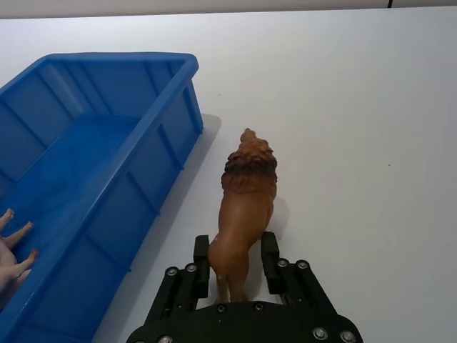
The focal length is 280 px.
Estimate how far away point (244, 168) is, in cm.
16.7
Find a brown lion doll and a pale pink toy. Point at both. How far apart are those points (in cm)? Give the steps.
Brown lion doll: pixel (246, 200), depth ≈ 16.3 cm
Pale pink toy: pixel (11, 242), depth ≈ 21.8 cm
Offset in the image plane ≈ 18.4 cm
Depth offset = 21.8 - 16.3 = 5.5 cm
Distance = sqrt(offset in the image plane^2 + depth offset^2) = sqrt(18.4^2 + 5.5^2) = 19.2 cm
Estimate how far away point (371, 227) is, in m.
0.192
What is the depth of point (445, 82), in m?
0.267
